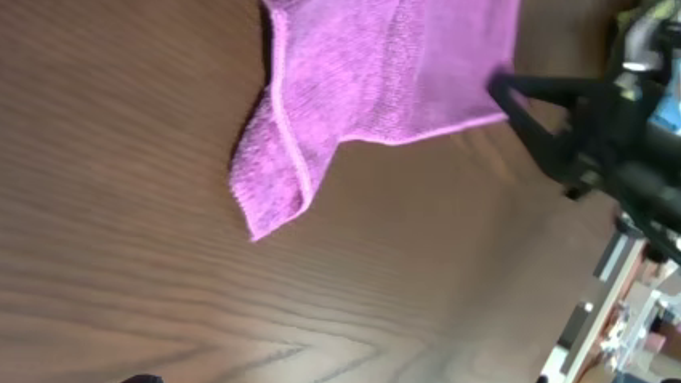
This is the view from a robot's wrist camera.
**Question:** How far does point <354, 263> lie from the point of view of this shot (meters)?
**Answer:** 0.369m, roughly.

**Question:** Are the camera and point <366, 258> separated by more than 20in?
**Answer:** nope

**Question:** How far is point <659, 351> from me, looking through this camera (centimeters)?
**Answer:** 169.8cm or so.

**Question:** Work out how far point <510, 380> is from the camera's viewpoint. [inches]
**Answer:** The depth is 32.3in.

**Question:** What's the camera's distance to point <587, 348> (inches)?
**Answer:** Estimated at 46.8in.

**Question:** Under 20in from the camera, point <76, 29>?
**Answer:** yep

